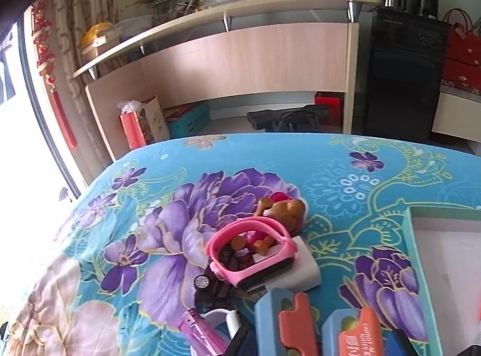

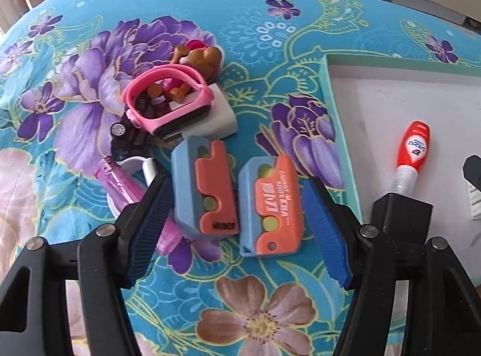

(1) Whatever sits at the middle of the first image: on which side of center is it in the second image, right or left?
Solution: left
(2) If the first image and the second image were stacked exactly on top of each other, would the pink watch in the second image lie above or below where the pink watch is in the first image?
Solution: above
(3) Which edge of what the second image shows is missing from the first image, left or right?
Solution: right
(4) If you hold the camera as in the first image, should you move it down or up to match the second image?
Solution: down
